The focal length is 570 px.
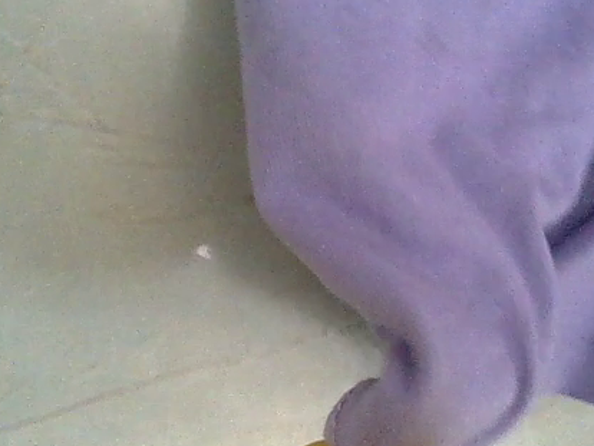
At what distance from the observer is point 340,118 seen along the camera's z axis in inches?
3.90

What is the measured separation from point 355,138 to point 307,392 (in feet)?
0.24

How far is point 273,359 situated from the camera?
13.4 centimetres

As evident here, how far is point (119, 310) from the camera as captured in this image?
0.11 meters

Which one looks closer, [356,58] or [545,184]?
[356,58]

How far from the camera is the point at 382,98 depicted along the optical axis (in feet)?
0.34

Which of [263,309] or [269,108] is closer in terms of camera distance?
[269,108]

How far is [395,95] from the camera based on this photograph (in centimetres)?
10.4

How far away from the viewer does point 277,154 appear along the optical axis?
9.9cm

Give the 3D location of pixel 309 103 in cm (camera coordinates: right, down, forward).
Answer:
(0.2, -2.0, 9.8)

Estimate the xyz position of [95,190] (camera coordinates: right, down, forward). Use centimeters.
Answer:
(-3.5, -0.6, 10.1)

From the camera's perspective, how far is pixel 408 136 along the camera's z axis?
106mm

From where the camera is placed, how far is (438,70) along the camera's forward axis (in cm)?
10.8

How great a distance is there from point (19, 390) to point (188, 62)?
0.07 metres

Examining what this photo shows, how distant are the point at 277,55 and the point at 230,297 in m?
0.05

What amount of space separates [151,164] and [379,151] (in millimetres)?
41

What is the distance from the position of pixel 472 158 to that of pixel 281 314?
5.4 centimetres

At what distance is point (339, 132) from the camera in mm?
99

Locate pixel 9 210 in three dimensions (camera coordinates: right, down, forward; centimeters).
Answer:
(-4.7, -0.2, 9.7)

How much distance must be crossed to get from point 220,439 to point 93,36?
0.313 ft
